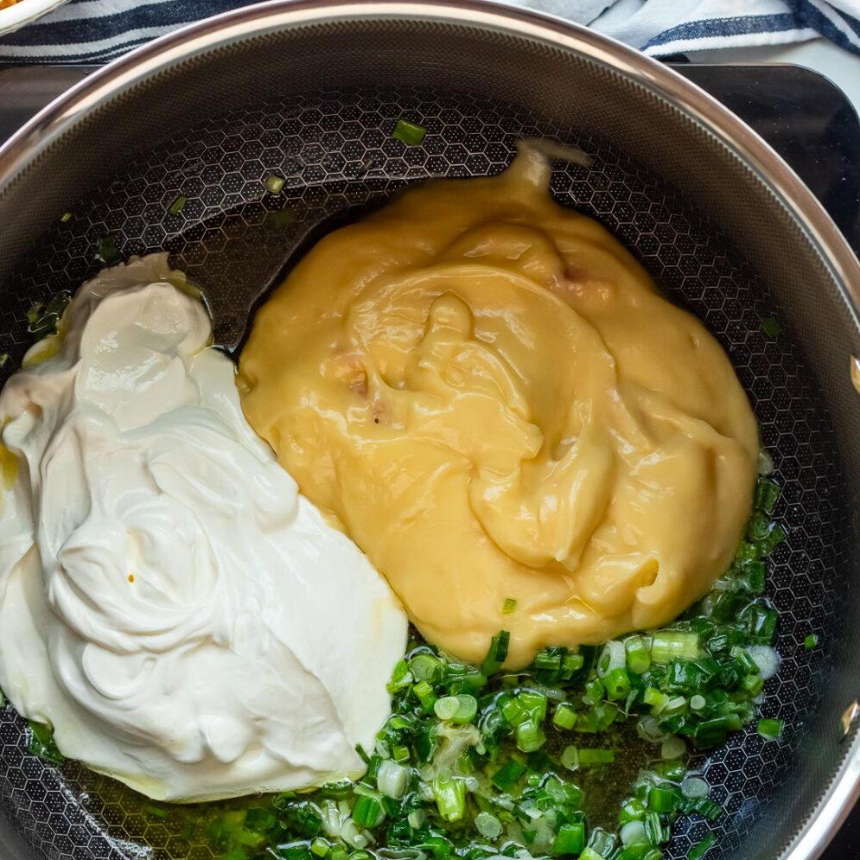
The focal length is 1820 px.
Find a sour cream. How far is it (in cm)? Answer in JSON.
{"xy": [168, 565], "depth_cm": 49.5}
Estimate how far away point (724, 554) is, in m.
0.509
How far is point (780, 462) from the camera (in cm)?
50.9
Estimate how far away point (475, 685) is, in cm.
50.4
